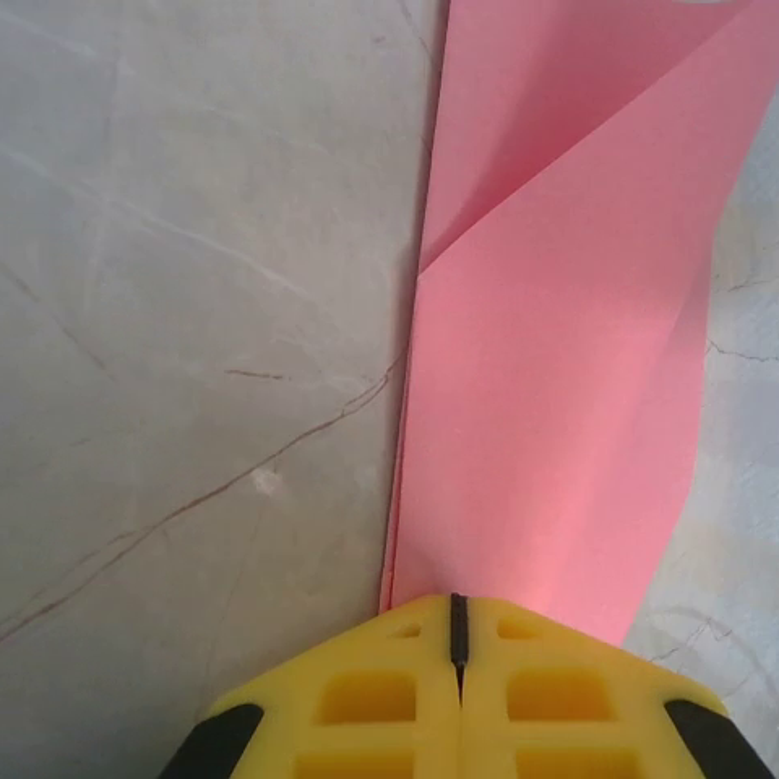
Prompt: Lateral offset direction of the pink paper near x=599, y=120 relative to the TCP: left or right?
Response: Right.

Prompt: how far forward must the claw go to be level with the pink paper near x=599, y=120
Roughly is fine. Write numbers in words.
Response: Five centimetres.

Prompt: Along the hand's up/down axis, how far is the pink paper near x=599, y=120 from the gripper's pointing line? Roughly is fine. Write numbers in words.
Response: Seven centimetres up.

